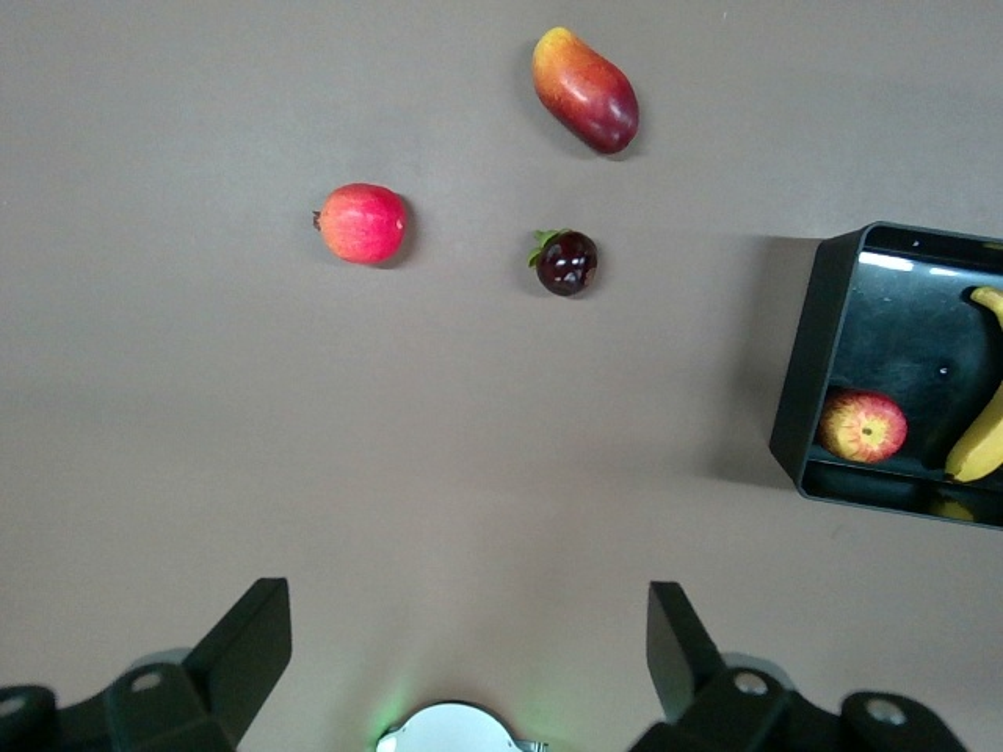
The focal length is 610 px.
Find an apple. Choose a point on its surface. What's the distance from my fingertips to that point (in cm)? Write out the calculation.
Where the fingertips would meet: at (468, 612), depth: about 16.4 cm
Apple: at (862, 423), depth: about 55.6 cm
Ahead = object depth - fingertip depth = 55.6 - 16.4 = 39.2 cm
Right of the fingertips: about 33.8 cm
Down from the fingertips: about -2.4 cm
Straight-line distance = sqrt(ahead^2 + right^2 + down^2) = sqrt(39.2^2 + 33.8^2 + (-2.4)^2) = 51.8 cm
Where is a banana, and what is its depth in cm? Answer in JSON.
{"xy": [977, 455], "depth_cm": 58.3}
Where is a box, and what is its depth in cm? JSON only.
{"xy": [889, 325], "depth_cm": 59.9}
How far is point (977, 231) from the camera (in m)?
0.58
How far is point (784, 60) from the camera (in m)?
0.56
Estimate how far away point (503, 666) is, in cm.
70.3
